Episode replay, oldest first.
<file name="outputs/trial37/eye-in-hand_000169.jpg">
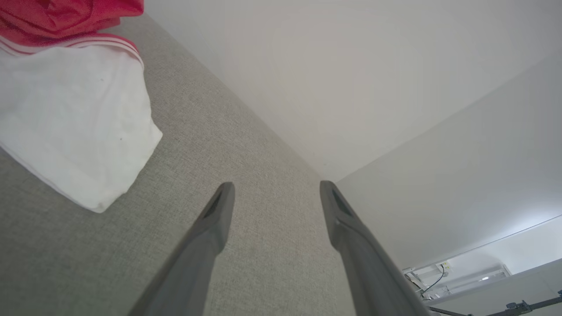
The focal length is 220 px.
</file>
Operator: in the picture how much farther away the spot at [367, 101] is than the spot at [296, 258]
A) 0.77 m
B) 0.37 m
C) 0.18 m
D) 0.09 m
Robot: B
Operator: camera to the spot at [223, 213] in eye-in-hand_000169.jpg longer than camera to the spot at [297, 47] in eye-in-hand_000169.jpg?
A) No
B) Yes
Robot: A
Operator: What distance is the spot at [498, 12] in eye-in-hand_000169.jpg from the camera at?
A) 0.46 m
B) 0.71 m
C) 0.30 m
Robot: A
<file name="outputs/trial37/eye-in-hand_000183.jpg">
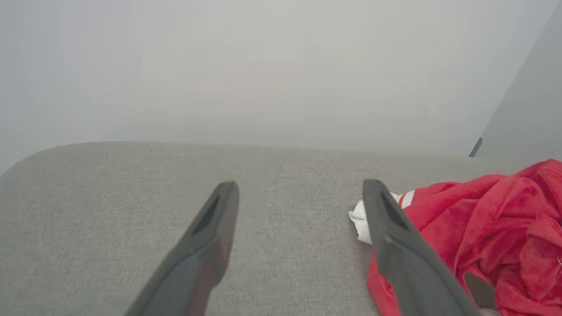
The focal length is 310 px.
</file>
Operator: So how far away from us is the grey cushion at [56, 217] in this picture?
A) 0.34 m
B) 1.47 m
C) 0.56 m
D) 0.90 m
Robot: A
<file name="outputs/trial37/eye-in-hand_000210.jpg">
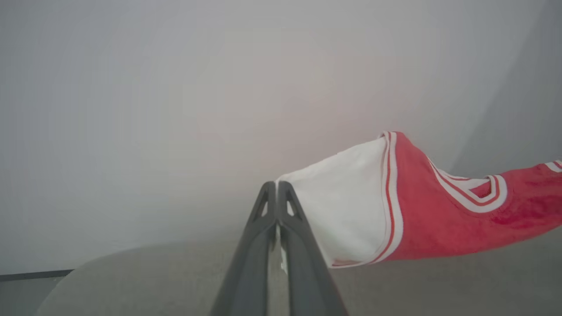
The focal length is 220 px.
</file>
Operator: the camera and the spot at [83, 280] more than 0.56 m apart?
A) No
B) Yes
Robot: A
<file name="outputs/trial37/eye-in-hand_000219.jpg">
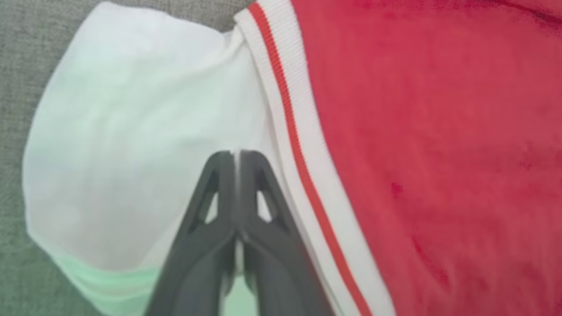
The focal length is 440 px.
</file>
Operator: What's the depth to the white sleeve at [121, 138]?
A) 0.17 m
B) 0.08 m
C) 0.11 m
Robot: C
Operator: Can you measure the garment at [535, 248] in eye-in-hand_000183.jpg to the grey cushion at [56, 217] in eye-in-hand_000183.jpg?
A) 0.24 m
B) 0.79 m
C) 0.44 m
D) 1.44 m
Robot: C
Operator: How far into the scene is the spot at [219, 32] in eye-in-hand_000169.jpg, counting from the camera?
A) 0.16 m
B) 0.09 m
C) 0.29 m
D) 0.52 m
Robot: D
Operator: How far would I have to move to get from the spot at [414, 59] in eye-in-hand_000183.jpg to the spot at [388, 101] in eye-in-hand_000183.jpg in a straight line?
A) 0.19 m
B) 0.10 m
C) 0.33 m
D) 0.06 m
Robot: B
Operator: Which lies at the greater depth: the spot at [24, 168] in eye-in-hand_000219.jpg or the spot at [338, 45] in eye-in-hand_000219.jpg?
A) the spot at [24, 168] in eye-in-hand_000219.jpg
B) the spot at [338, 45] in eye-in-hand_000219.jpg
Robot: B
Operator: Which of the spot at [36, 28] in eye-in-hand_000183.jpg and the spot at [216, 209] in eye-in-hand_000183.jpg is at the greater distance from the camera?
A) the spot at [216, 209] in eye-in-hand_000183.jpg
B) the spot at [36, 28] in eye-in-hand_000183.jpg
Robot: B
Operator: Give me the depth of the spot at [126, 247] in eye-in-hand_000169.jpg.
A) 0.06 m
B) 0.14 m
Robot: B
